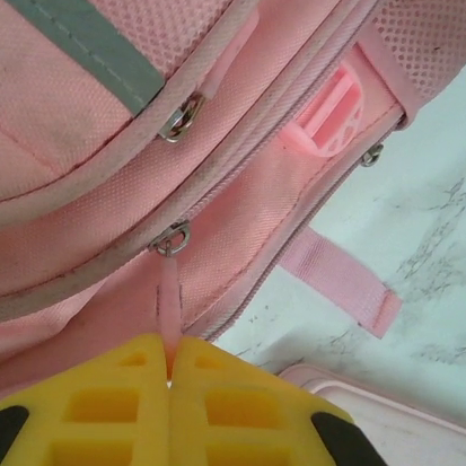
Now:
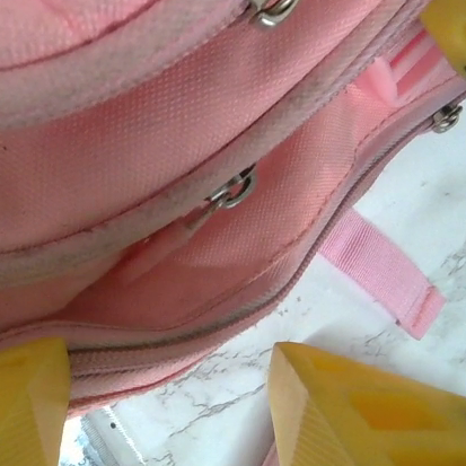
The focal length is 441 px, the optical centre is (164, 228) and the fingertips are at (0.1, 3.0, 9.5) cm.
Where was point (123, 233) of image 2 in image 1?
[86, 276]
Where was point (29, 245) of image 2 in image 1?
[22, 289]
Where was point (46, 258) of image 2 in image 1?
[34, 298]
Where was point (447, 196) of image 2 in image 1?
[398, 209]
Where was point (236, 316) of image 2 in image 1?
[208, 333]
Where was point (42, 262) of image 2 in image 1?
[31, 300]
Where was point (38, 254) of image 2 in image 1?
[28, 295]
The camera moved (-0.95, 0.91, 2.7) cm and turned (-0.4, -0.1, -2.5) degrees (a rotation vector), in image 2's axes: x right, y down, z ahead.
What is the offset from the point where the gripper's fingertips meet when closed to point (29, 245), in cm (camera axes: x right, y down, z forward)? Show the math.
In image 1: (22, 289)
Lens distortion: small
Corrected for the turn = (22, 289) rotated by (0.4, 0.1, 2.5) degrees = (21, 280)
Shift in y = 280 - 245 = 35 px
Pixels from centre = 280 - 228 = 52 px
Depth = (focal length × move down - pixels from centre × move ahead) / shift = (441 × 0.91 - 52 × 2.7) / 35 = (401.31 - 140.4) / 35 = 260.91 / 35 = 7.5 cm
Right of the camera = (x - centre x) × depth / focal length = (29 - 164) × 7.5 / 441 = -2.3 cm
Down from the camera = (y - centre y) × depth / focal length = (245 - 228) × 7.5 / 441 = 0.3 cm
From the fingertips = (right, down, depth) - fingertips = (-2.3, 0.3, 7.5) - (0.1, 3.0, 9.5) = (-2.4, -2.7, -2.0) cm
If I closed now, would that point be between the fingertips? no
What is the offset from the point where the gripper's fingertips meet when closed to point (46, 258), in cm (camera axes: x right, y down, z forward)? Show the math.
In image 1: (34, 298)
Lens distortion: small
Corrected for the turn = (34, 298) rotated by (0.4, 0.1, 2.5) degrees = (32, 289)
Shift in y = 289 - 258 = 31 px
Pixels from centre = 289 - 228 = 61 px
Depth = (focal length × move down - pixels from centre × move ahead) / shift = (441 × 0.91 - 61 × 2.7) / 31 = (401.31 - 164.7) / 31 = 236.61 / 31 = 7.6 cm
Right of the camera = (x - centre x) × depth / focal length = (46 - 164) × 7.6 / 441 = -2.0 cm
Down from the camera = (y - centre y) × depth / focal length = (258 - 228) × 7.6 / 441 = 0.5 cm
From the fingertips = (right, down, depth) - fingertips = (-2.0, 0.5, 7.6) - (0.1, 3.0, 9.5) = (-2.1, -2.5, -1.9) cm
If I closed now, would that point be between the fingertips? no
